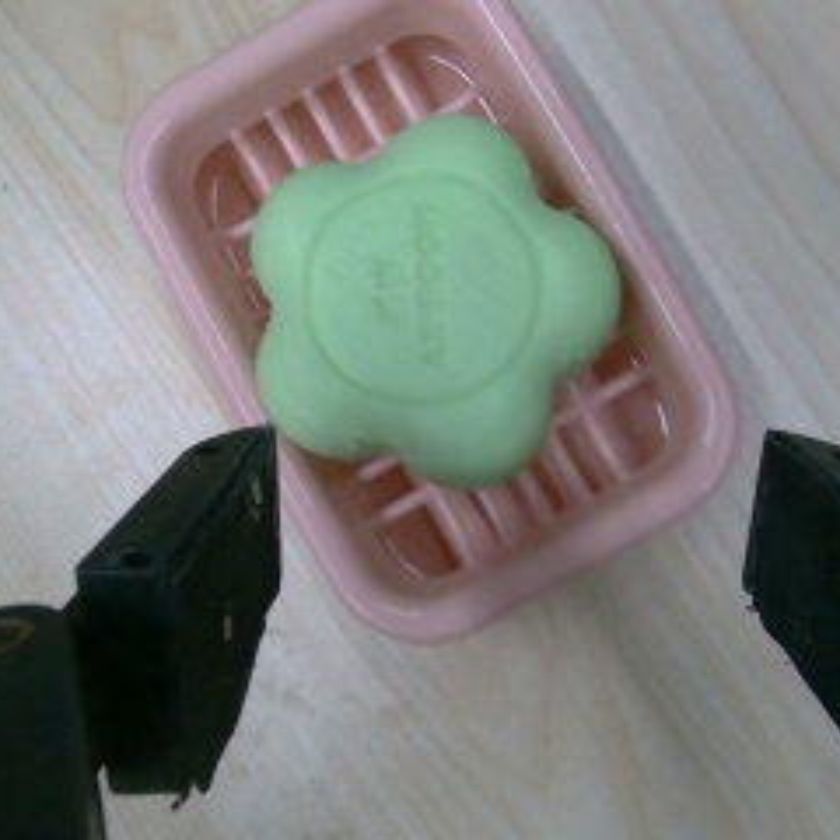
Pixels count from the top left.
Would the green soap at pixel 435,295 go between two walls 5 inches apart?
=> yes
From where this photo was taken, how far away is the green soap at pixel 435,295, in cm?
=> 13 centimeters
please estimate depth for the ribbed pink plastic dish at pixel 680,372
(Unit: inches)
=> 5 inches
